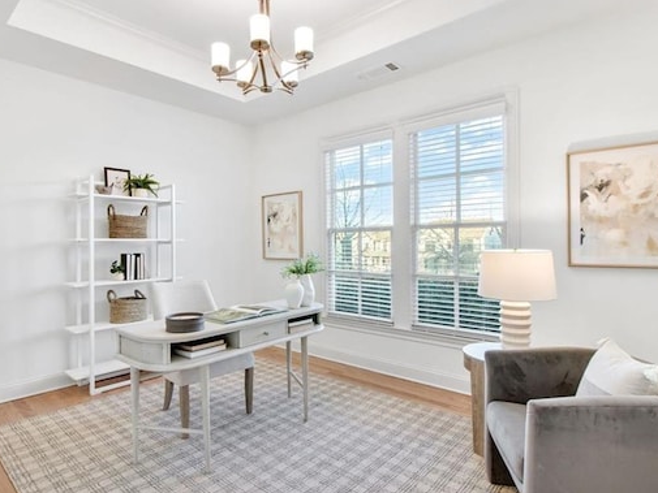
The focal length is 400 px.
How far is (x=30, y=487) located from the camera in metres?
1.95

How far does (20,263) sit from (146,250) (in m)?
1.11

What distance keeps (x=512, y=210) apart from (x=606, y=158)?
65 cm

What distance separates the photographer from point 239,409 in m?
2.99

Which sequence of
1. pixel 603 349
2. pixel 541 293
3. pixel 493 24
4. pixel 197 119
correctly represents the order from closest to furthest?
pixel 603 349 → pixel 541 293 → pixel 493 24 → pixel 197 119

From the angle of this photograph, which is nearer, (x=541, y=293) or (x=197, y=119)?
(x=541, y=293)

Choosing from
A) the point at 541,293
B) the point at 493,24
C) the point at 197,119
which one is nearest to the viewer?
the point at 541,293

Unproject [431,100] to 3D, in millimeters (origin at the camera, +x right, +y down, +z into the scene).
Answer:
(887, -1275, 3635)

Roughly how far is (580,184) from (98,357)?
13.9 feet

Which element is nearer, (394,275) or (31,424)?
(31,424)

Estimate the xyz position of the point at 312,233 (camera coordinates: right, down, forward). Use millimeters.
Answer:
(-204, -144, 4530)

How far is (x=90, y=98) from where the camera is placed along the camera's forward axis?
3.60 m

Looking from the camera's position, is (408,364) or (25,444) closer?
(25,444)

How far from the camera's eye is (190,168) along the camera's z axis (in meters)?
4.45

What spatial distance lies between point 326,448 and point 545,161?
2524 mm

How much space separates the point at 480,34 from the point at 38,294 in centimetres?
408

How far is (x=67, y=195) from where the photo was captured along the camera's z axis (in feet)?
11.2

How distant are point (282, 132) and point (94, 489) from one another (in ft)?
13.0

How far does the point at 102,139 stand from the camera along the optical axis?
3.68 metres

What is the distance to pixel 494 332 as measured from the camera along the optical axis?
131 inches

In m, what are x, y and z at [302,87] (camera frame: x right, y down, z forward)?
(-0.26, -1.53, 3.90)

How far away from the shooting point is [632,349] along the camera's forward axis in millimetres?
2784

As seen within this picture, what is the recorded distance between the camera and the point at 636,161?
2731mm
